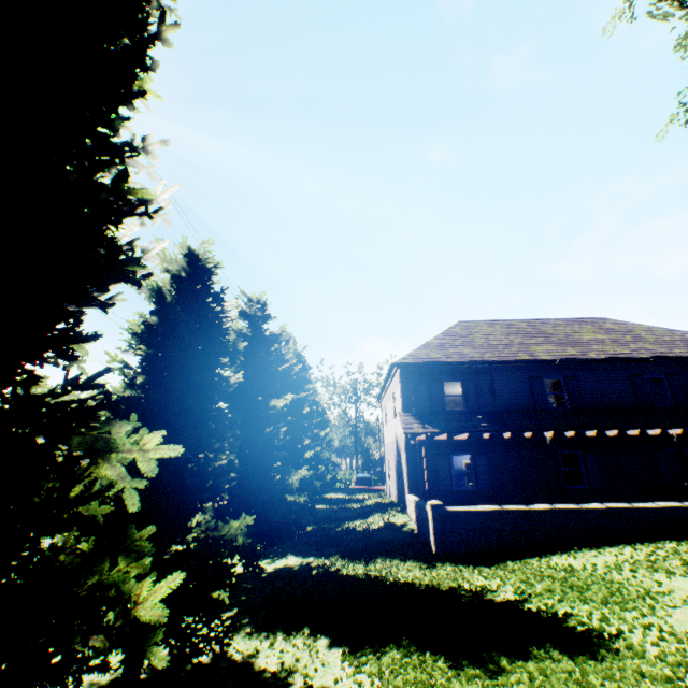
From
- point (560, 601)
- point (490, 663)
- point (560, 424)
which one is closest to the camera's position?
point (490, 663)

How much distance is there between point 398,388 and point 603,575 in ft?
35.4

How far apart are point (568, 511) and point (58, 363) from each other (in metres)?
13.2

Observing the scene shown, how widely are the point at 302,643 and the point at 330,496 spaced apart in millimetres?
22067

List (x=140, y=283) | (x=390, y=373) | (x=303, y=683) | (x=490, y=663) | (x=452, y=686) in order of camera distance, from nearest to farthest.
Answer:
(x=140, y=283) → (x=452, y=686) → (x=490, y=663) → (x=303, y=683) → (x=390, y=373)

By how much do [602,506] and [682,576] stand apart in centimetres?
335

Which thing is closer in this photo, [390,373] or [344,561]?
[344,561]

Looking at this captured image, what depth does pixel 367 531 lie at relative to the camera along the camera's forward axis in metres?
14.8

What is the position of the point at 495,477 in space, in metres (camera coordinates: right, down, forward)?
(6.90, 6.11, 15.71)

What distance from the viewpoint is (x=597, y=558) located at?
29.8 ft

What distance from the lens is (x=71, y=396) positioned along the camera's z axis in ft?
12.8

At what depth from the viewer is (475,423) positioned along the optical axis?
15750mm

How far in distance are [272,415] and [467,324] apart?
15.3 meters

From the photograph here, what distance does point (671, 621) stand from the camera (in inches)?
227

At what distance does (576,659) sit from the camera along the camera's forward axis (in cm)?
507

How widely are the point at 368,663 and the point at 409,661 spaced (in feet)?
2.71

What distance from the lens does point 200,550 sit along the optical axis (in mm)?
7137

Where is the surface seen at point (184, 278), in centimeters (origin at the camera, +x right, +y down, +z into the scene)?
(-385, -157, 830)

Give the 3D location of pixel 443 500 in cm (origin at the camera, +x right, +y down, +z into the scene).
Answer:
(446, 702, 1544)

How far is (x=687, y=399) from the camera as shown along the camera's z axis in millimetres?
16703

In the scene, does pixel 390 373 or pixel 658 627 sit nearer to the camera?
pixel 658 627

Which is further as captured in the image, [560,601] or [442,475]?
[442,475]

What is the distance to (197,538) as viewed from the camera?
7906mm
